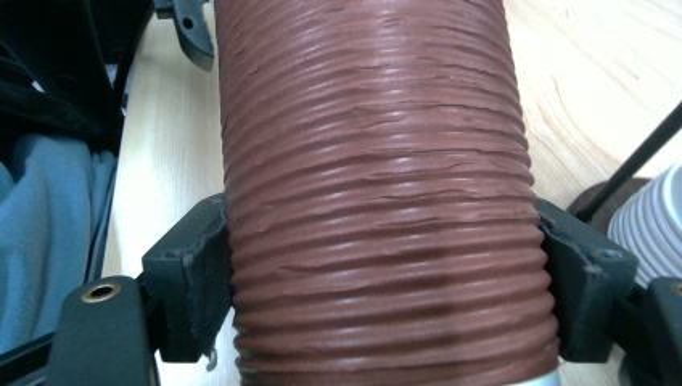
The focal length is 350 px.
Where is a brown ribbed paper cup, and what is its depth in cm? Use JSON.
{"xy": [378, 200], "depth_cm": 5.6}
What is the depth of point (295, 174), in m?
0.061
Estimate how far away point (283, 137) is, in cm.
6.3
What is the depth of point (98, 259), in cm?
21.9
